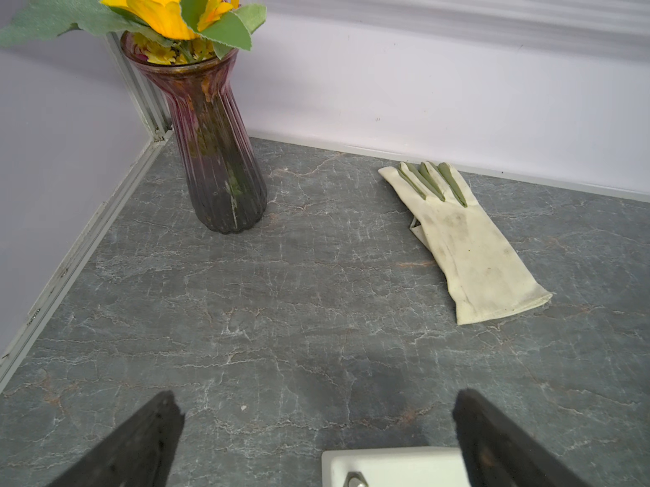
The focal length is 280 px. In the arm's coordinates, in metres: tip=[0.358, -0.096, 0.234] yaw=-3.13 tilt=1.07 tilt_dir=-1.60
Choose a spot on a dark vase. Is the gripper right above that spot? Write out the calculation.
Dark vase: pixel (224, 177)
Where the gripper would land: (296, 438)
Gap right in the image ~ -0.092 m
Gap up in the image ~ 0.241 m
Image right, in the arm's axes = (cos(yaw), sin(yaw)) = (cos(-3.13), sin(-3.13)) = (-1.000, -0.012)
Image up, in the arm's axes = (-sin(yaw), cos(yaw)) = (0.012, -1.000)
Move = gap right * image right + gap up * image up = -0.092 * (-1.000, -0.012) + 0.241 * (0.012, -1.000) = (0.095, -0.240) m
Target = tip + move = (0.358, -0.096) + (0.095, -0.240) = (0.453, -0.336) m
Distance to move = sqrt(0.095**2 + (-0.240)**2) = 0.258 m
Lined up (within 0.02 m)? 0.258 >= 0.02, so no
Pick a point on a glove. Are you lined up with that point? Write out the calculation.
Glove: pixel (493, 288)
Where the gripper would land: (296, 438)
Gap right in the image ~ 0.248 m
Gap up in the image ~ 0.150 m
Image right, in the arm's axes = (cos(yaw), sin(yaw)) = (cos(-3.13), sin(-3.13)) = (-1.000, -0.012)
Image up, in the arm's axes = (-sin(yaw), cos(yaw)) = (0.012, -1.000)
Move = gap right * image right + gap up * image up = 0.248 * (-1.000, -0.012) + 0.150 * (0.012, -1.000) = (-0.246, -0.153) m
Target = tip + move = (0.358, -0.096) + (-0.246, -0.153) = (0.112, -0.249) m
Distance to move = sqrt((-0.246)**2 + (-0.153)**2) = 0.290 m
Lined up (within 0.02 m)? 0.290 >= 0.02, so no
